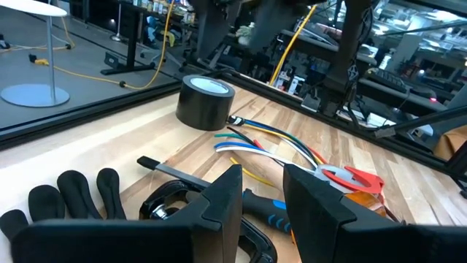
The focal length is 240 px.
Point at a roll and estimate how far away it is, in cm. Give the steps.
Position in the image: (206, 95)
Edge pixels: (179, 97), (229, 109)
Apparent size = √((229 − 179)² + (109 − 97)²) = 51 px
True size ≈ 9.8 cm
Distance = focal length × true size / apparent size = 240 × 9.8 / 51 = 46.1 cm
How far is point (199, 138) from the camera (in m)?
0.427
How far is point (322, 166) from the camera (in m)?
0.339
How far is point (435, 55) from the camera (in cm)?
302.7
